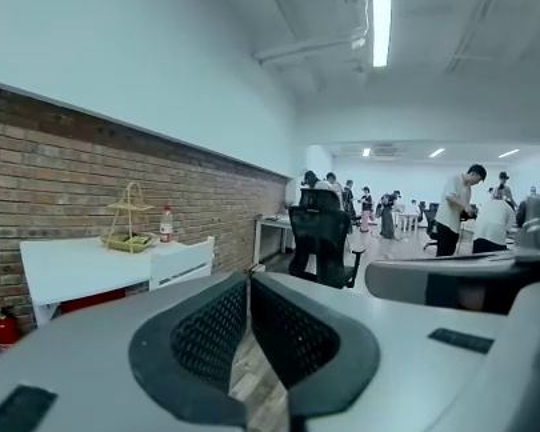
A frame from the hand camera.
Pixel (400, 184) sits 17.0 feet from the camera.
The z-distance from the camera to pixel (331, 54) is 7.2 feet.
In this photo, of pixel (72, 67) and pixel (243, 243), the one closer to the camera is pixel (72, 67).
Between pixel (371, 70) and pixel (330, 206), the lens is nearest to pixel (330, 206).
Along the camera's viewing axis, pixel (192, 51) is 3.8 feet out.
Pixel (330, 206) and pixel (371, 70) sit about 9.8 feet from each other.
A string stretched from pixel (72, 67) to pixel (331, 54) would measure 9.7 feet.
